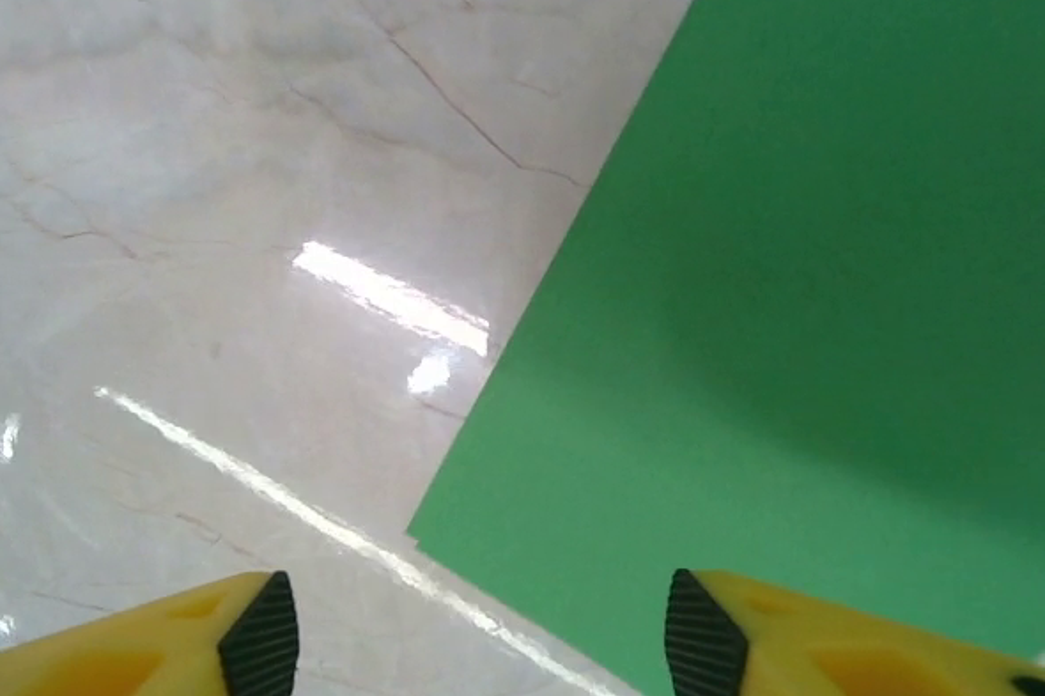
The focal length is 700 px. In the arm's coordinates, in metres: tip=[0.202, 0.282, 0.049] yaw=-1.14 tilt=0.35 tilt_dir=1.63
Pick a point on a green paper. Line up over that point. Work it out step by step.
Green paper: pixel (771, 369)
Going straight down, the gripper lands at: (552, 459)
Error right in the picture ≈ 0.036 m
Error up in the picture ≈ 0.022 m
Picture right, in the arm's axes = (cos(yaw), sin(yaw)) = (cos(-1.14), sin(-1.14)) = (0.418, -0.909)
Picture up, in the arm's axes = (-sin(yaw), cos(yaw)) = (0.909, 0.418)
Move = error right * picture right + error up * picture up = 0.036 * (0.418, -0.909) + 0.022 * (0.909, 0.418) = (0.035, -0.024) m
Target = tip + move = (0.202, 0.282) + (0.035, -0.024) = (0.237, 0.258) m
Length of the move = sqrt(0.035^2 + (-0.024)^2) = 0.042 m
Already lined up (within 0.02 m)? 0.042 >= 0.02, so no
